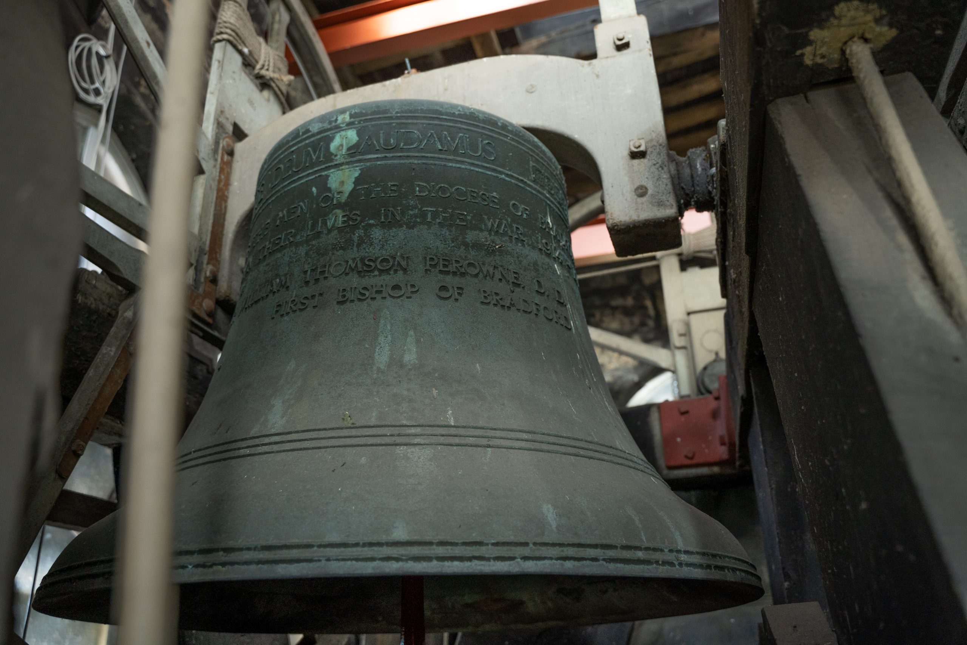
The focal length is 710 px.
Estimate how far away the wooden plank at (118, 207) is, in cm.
176.8
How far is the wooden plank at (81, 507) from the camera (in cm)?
204.7
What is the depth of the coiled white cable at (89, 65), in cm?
266.0
